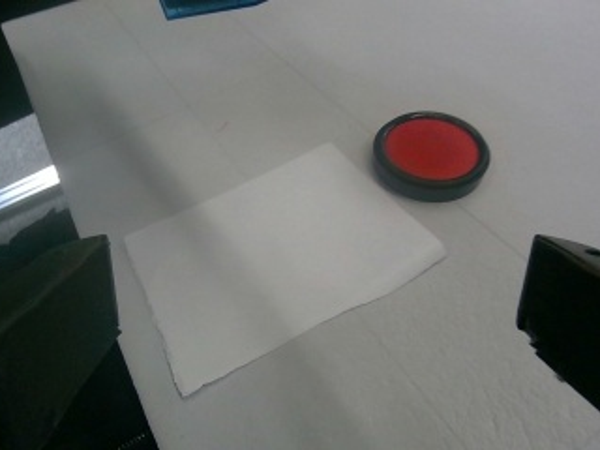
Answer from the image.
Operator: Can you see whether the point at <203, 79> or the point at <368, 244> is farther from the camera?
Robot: That's the point at <203, 79>.
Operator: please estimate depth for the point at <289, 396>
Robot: Approximately 18.3 cm.
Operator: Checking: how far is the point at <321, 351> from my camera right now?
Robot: 19.4 cm or so.
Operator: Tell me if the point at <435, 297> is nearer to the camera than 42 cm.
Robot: Yes.
